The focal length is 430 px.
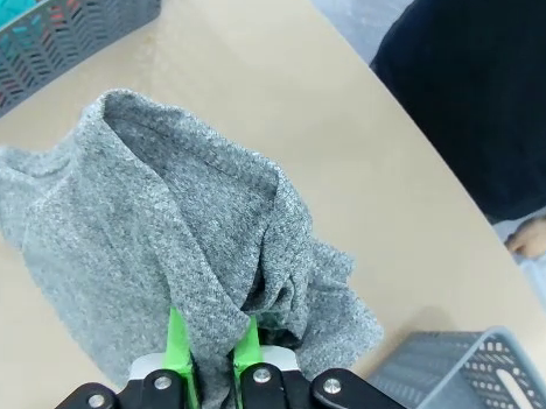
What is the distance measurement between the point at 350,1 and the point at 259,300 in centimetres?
159.2

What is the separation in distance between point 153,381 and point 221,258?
0.047 m

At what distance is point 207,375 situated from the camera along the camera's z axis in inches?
4.60

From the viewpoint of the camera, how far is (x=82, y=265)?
129 millimetres

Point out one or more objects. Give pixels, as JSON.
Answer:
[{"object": "grey cloth", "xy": [163, 249]}]

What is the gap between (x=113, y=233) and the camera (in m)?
0.124

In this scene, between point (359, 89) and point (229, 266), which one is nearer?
point (229, 266)

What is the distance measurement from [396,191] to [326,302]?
0.235 meters

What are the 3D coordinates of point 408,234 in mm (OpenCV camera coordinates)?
(121, 27, 367)

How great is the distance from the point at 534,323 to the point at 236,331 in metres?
0.375

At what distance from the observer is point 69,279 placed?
0.133 metres

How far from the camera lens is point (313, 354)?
15.1 cm

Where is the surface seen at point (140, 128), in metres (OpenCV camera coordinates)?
(-0.043, -0.025, 0.132)

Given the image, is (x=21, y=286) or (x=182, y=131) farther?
(x=21, y=286)

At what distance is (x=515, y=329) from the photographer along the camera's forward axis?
0.360m

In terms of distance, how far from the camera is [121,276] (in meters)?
0.129

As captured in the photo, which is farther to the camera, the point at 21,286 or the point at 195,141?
the point at 21,286

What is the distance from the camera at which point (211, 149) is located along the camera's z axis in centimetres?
13.5
